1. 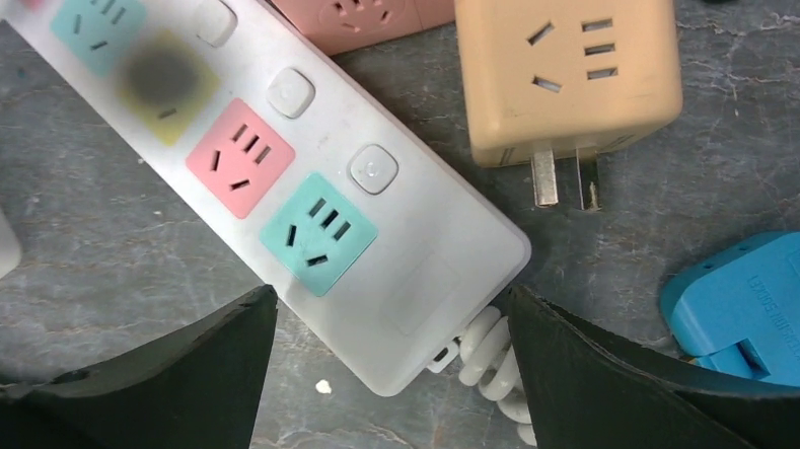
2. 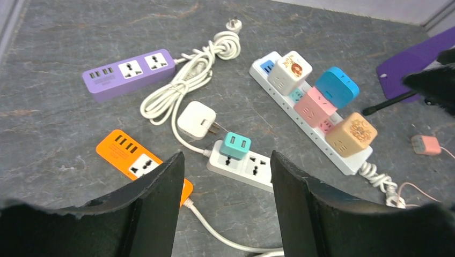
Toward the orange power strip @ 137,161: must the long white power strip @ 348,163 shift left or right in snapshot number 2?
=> left
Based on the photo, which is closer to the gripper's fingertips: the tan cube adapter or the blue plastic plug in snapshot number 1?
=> tan cube adapter
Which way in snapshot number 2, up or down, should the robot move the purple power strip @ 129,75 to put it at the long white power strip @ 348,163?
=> down
